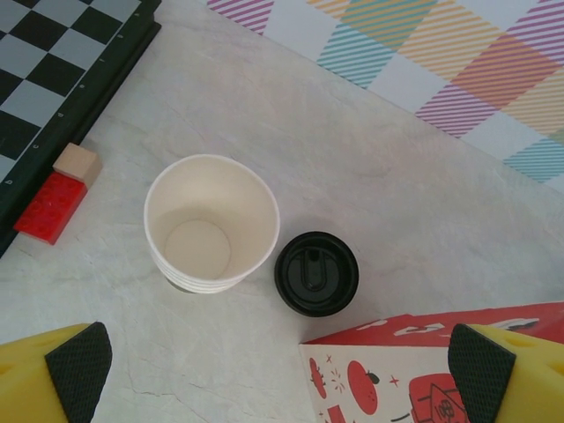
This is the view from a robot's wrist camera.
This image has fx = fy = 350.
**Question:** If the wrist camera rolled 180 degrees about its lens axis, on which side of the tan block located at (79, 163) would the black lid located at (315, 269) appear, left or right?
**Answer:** Left.

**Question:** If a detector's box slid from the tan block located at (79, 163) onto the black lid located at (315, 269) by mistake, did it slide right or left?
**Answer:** Right.

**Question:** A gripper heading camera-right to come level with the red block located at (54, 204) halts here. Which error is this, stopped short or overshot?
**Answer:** Overshot.

